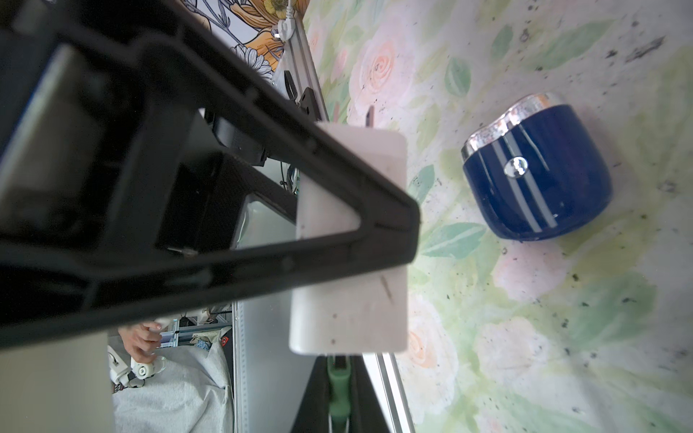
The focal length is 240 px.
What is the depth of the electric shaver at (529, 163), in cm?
11.6
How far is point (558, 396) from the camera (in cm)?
12.9
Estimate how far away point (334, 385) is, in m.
0.078
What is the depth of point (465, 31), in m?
0.193
